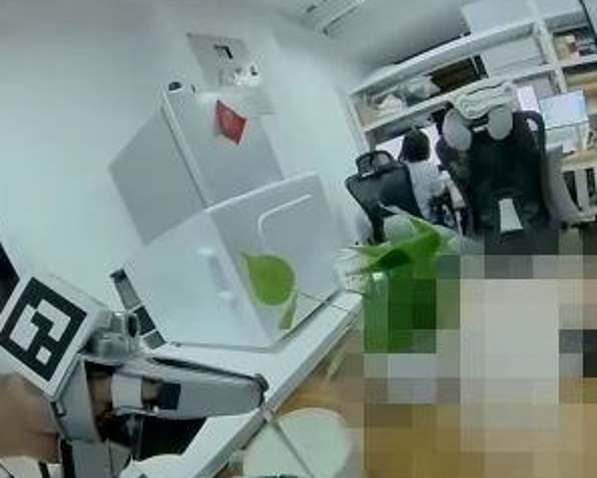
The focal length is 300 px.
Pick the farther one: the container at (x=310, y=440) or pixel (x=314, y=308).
pixel (x=314, y=308)
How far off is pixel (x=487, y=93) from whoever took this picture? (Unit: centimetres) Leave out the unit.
118.9
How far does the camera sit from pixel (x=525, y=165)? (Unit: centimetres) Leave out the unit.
124.9
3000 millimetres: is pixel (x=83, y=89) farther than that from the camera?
Nope.
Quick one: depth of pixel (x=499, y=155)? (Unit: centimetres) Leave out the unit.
128.5
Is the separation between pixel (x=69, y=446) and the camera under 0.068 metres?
Nope.
